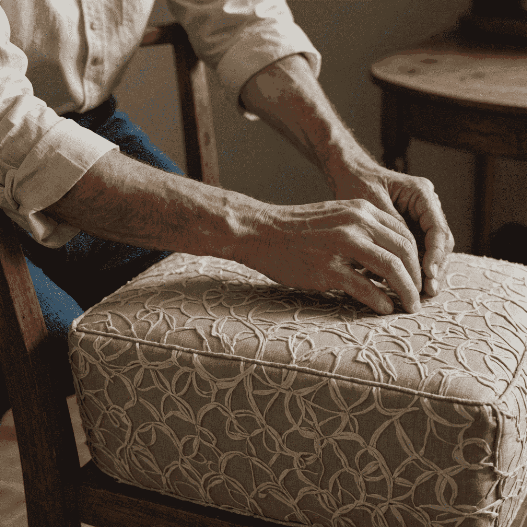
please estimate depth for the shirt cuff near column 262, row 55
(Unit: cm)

125.5

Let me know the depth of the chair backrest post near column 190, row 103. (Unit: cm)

140.0

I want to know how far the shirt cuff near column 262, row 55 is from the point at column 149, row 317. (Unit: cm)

46.7

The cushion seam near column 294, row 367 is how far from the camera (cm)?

91.1

